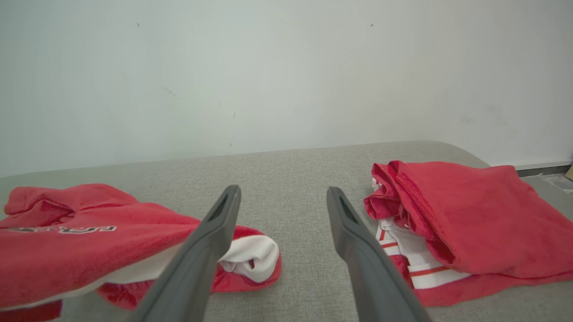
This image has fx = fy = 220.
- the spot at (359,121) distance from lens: 0.67 m
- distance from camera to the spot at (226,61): 0.56 m
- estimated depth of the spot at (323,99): 0.63 m
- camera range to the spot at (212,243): 0.08 m
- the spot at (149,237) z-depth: 0.13 m
